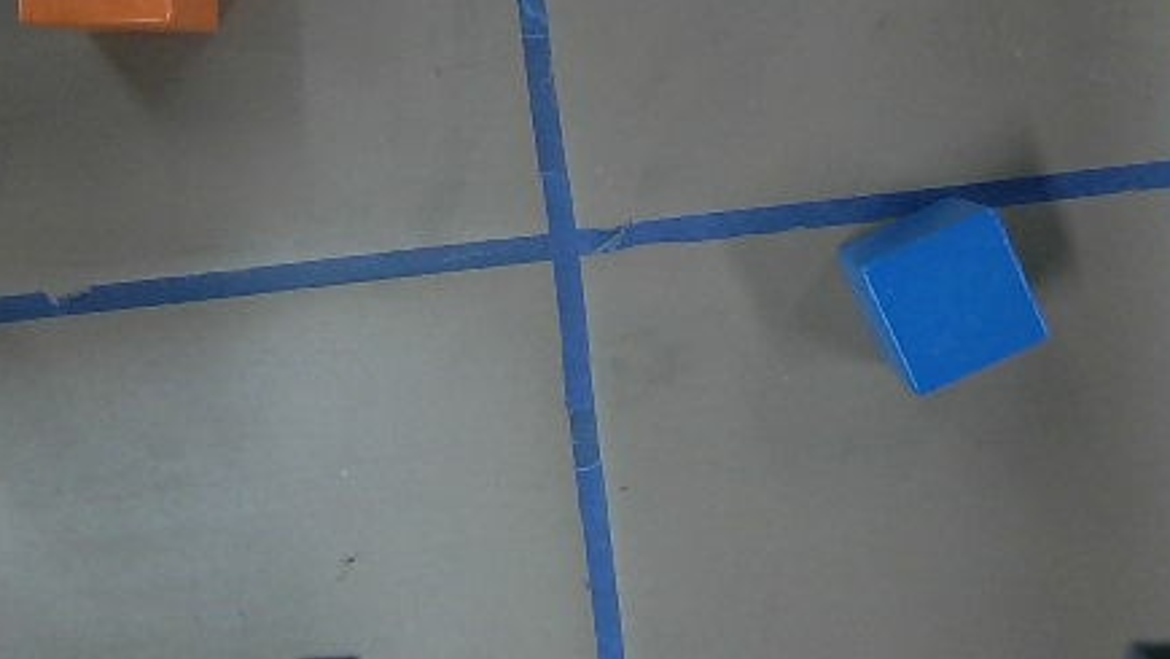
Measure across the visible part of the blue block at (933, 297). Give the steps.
True size ≈ 5.2 cm
Edge pixels: (872, 325), (1017, 260)
Size in the image = √((1017 − 872)² + (325 − 260)²) = 159 px
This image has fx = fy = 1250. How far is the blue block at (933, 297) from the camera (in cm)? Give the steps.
Distance from the camera = focal length × true size ÷ size in the image = 1250 × 5.2 ÷ 159 = 40.9 cm
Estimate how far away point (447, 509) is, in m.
0.47
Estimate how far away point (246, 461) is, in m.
0.47
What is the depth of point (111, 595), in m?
0.47
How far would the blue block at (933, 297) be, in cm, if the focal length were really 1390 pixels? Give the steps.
Distance from the camera = focal length × true size ÷ size in the image = 1390 × 5.2 ÷ 159 = 45.5 cm
